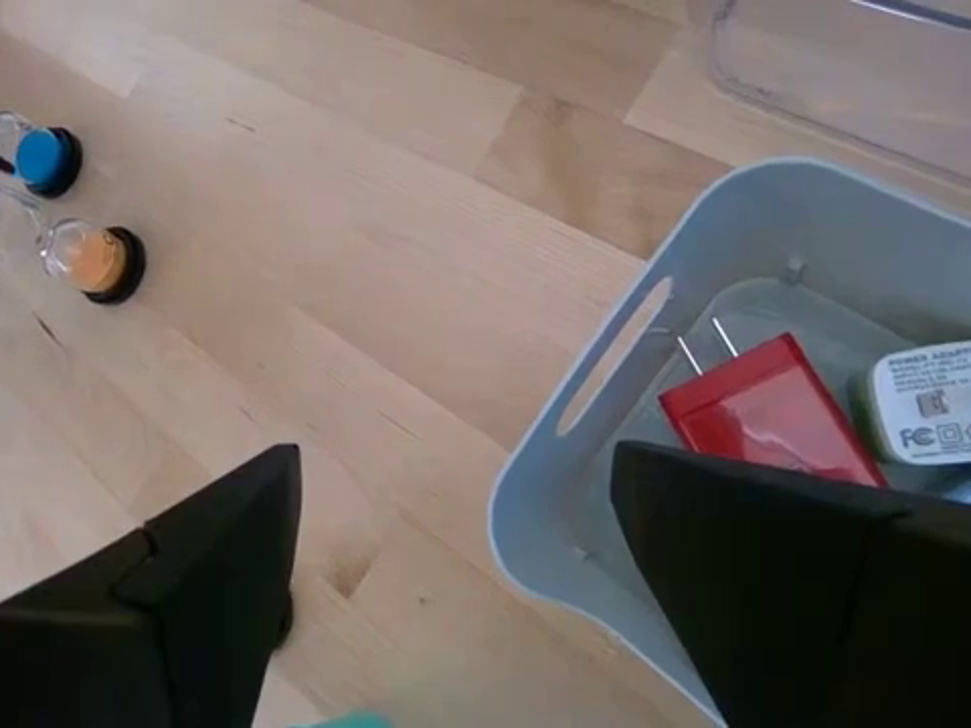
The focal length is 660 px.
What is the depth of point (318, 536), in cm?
29.8
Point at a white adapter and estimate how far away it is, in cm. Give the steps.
Position in the image: (957, 405)
Edges: (942, 345), (958, 463)
Size in pixels = √((958 − 942)² + (463 − 345)²) = 119 px
True size ≈ 3.2 cm
Depth = focal length × true size / size in pixels = 660 × 3.2 / 119 = 17.7 cm
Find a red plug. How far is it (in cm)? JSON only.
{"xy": [763, 405], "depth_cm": 20.6}
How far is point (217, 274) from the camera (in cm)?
34.9
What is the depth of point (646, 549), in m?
0.10
